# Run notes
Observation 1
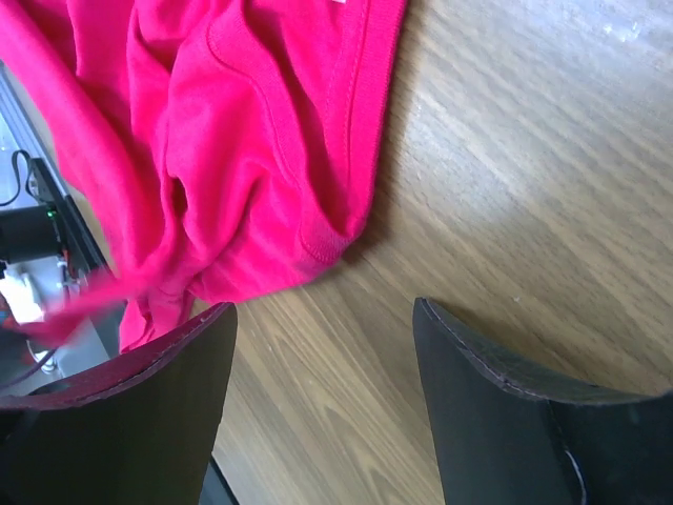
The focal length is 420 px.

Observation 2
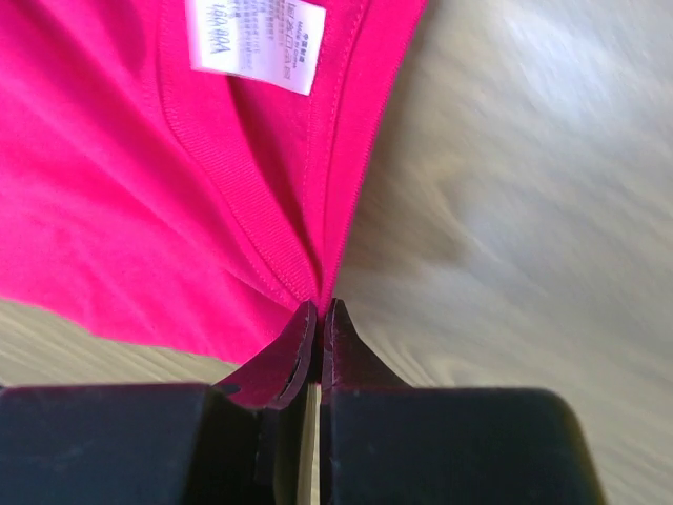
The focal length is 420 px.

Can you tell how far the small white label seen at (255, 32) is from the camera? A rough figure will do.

0.13 meters or so.

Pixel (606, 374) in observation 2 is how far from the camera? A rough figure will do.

0.16 meters.

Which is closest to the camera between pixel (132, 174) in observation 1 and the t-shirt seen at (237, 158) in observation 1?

Pretty sure it's the t-shirt seen at (237, 158) in observation 1.

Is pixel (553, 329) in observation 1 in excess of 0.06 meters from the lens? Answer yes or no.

yes

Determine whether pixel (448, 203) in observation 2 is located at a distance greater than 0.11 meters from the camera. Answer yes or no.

yes

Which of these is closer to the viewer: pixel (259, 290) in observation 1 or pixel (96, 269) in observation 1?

Pixel (259, 290) in observation 1 is closer to the camera.

